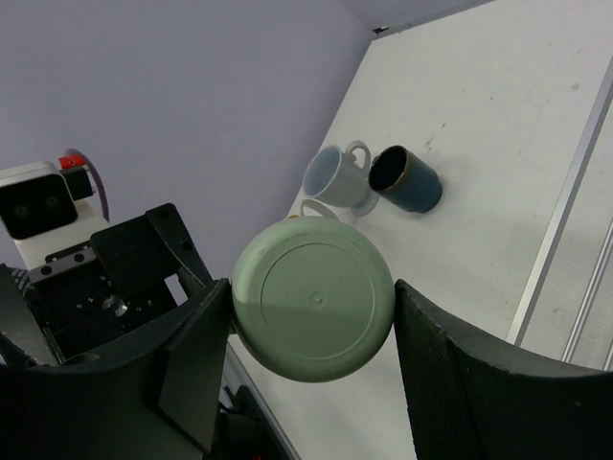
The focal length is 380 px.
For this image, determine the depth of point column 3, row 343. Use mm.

Approx. 196 millimetres.

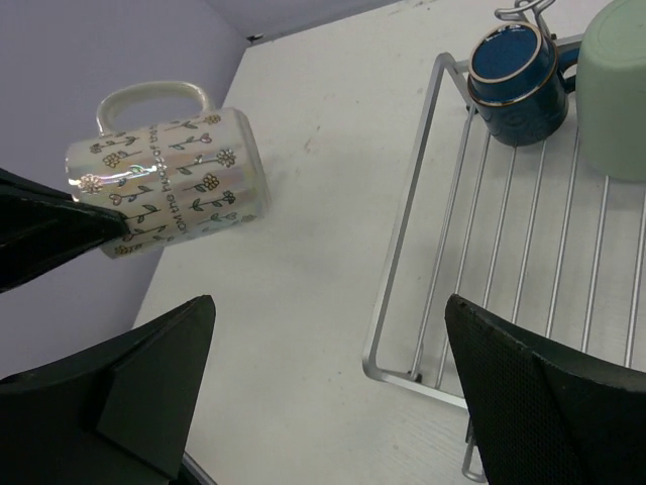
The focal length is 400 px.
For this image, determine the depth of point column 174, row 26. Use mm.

Approx. 753 millimetres.

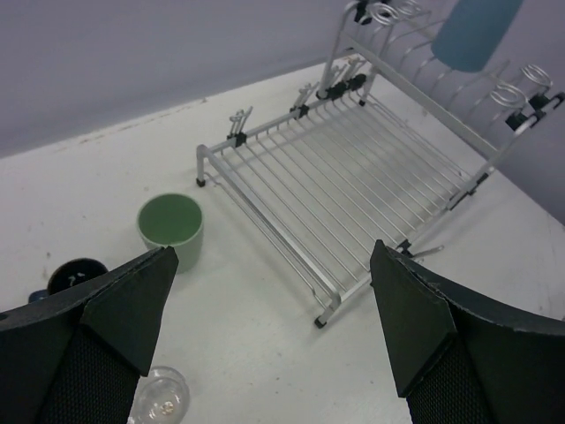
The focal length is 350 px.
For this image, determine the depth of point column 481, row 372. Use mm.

Approx. 73 millimetres.

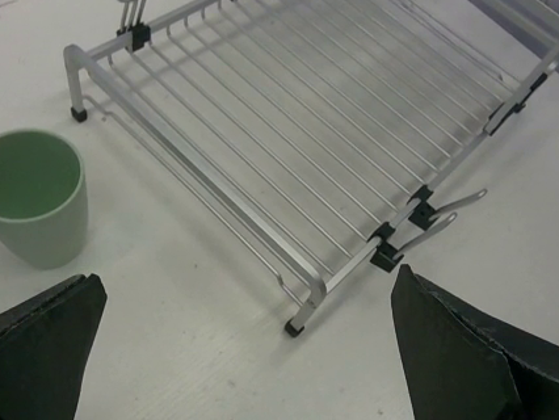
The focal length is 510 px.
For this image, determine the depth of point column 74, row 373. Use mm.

Approx. 130 millimetres.

